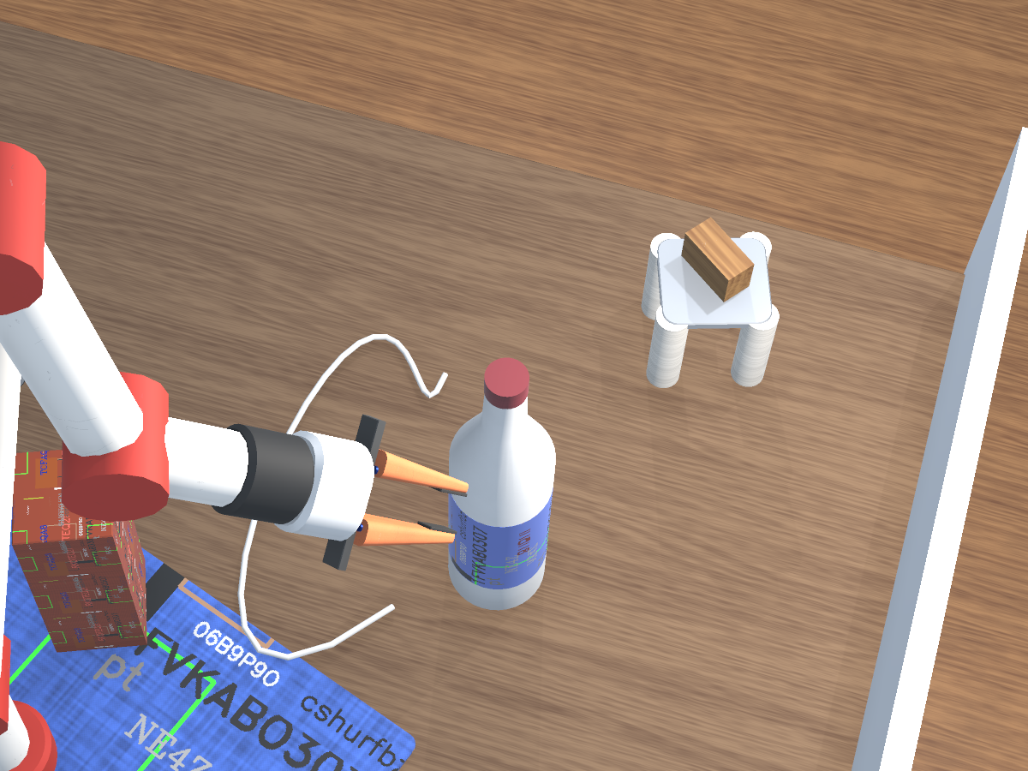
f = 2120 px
Operator: Which is nearer to the camera, would you say: the box seen at [76, 563] or pixel [656, 268]? Tell me briefly.
Robot: The nearer one is the box seen at [76, 563].
Operator: For this image, determine the depth of the block seen at [717, 259]. Use feet. No need to be exact. Tell me briefly.
Robot: It's 5 ft away.
Operator: distance camera the bottle seen at [501, 494]
Use feet. No need to be exact. Tell me briefly.
Robot: Depth: 5 ft.
Operator: Say which is more distant from the camera: pixel [602, 437] or pixel [115, 470]. Tell me briefly.
Robot: Probably pixel [602, 437].
Operator: distance from camera to pixel [44, 564], in feet? No need to be exact. Tell me briefly.
Robot: Roughly 5 ft.
